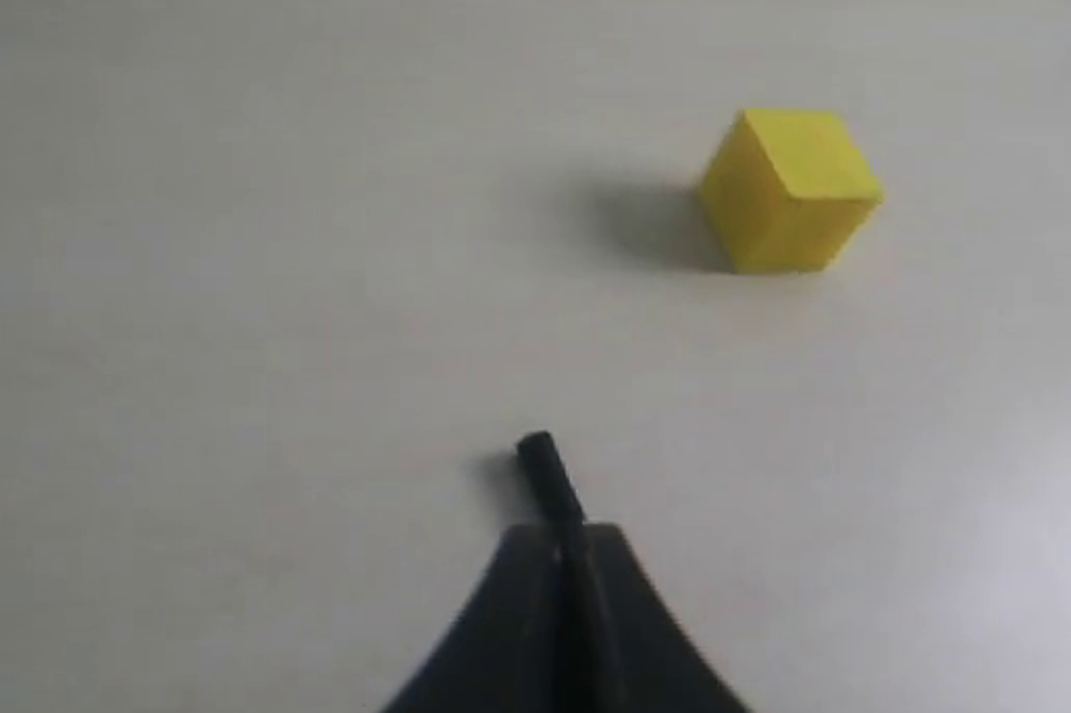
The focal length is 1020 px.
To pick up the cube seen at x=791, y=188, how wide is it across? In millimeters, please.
About 86mm.
